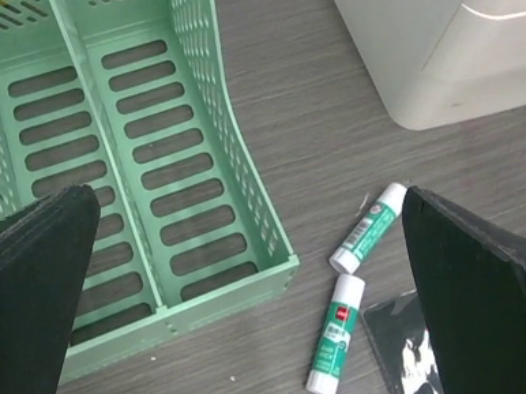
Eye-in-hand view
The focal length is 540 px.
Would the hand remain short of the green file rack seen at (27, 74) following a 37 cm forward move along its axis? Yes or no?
no

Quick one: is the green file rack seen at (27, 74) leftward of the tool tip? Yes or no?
yes

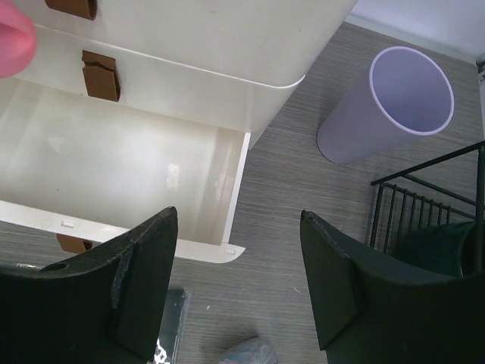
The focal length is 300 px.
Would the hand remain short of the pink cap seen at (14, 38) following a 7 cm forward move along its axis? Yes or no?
no

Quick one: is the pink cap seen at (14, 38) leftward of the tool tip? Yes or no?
yes

